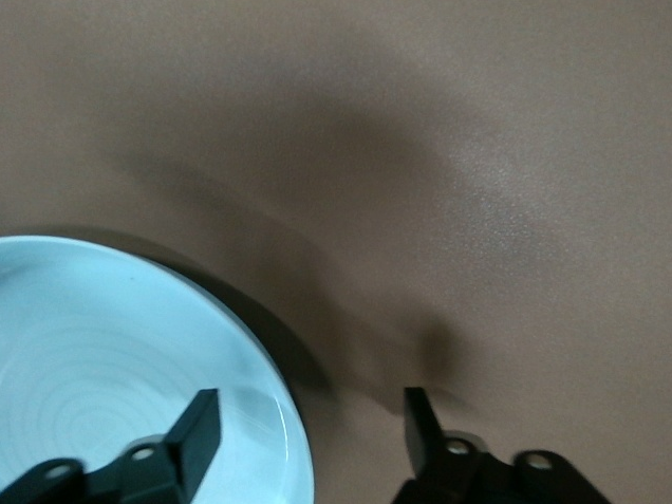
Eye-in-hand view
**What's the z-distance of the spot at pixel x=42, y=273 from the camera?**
It's 6.3 inches away.

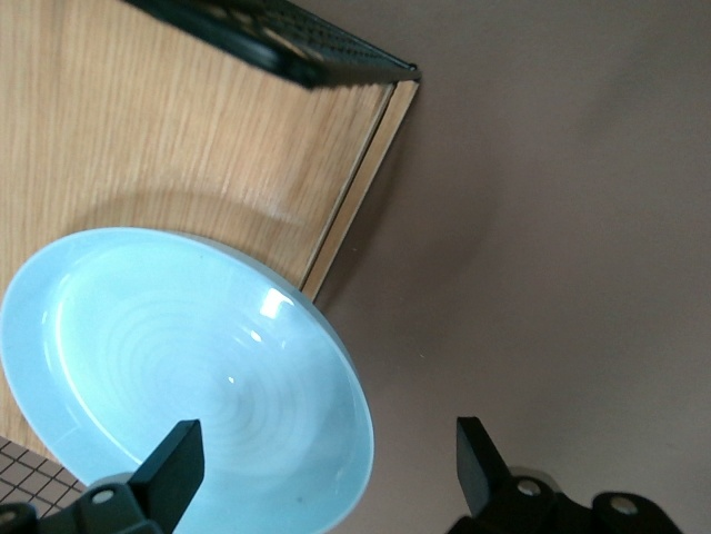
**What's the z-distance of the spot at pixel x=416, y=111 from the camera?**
It's 11.4 inches away.

